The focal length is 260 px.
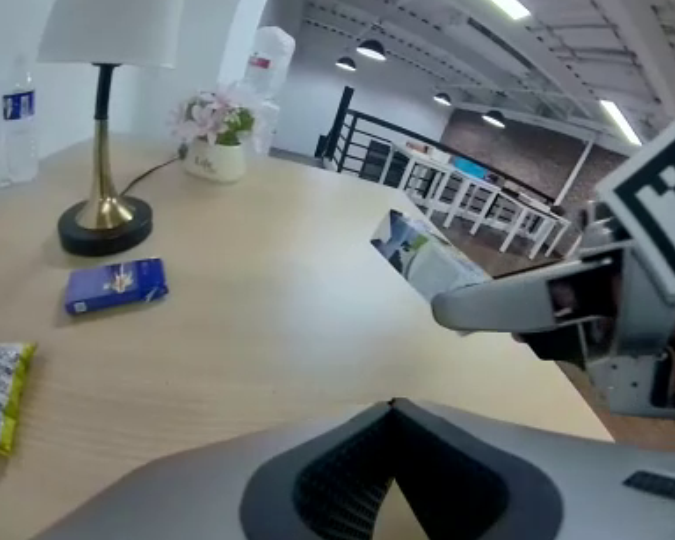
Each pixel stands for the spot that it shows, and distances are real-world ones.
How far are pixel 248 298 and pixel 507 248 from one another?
389.1 cm

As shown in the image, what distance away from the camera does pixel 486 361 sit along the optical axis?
0.964ft

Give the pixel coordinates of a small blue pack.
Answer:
[116,285]

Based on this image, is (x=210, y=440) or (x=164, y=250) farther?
(x=164, y=250)

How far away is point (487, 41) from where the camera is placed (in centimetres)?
276.2

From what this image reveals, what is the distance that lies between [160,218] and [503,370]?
1.712ft

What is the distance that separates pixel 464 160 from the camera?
9.736 ft

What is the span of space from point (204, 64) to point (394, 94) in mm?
5977

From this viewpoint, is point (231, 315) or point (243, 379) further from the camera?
point (231, 315)

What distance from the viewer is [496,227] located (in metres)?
4.072

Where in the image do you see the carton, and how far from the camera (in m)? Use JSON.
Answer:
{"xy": [412, 248], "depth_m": 0.200}

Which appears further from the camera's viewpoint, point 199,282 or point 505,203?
point 505,203

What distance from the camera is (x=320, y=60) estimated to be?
5165 millimetres

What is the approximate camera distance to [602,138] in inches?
119.18

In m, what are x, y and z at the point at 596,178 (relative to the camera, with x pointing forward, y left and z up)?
(3.209, -4.536, 1.700)

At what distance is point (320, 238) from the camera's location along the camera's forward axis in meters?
0.449

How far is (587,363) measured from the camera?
0.106 metres

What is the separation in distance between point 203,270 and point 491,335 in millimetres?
399

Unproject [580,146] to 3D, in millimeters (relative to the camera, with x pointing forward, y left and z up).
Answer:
(3463, -4515, 2431)
